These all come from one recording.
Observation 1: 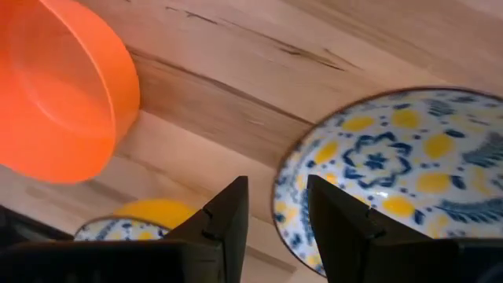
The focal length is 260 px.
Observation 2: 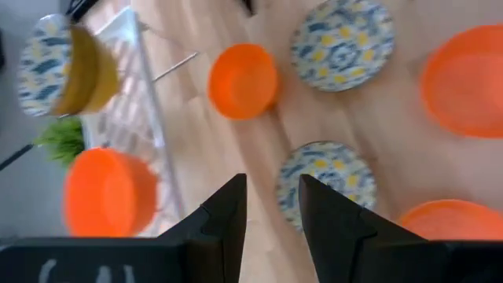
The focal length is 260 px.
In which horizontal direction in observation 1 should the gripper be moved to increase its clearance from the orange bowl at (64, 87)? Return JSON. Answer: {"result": "right"}
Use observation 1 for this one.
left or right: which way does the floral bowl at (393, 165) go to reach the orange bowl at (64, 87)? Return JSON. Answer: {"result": "left"}
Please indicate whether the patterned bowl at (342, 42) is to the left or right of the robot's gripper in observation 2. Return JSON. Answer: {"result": "right"}
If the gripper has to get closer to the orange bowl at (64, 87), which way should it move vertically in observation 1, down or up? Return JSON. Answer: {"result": "up"}
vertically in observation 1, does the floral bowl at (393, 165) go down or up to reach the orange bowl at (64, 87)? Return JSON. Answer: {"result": "up"}
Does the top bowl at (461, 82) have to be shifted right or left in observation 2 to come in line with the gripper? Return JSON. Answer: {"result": "left"}
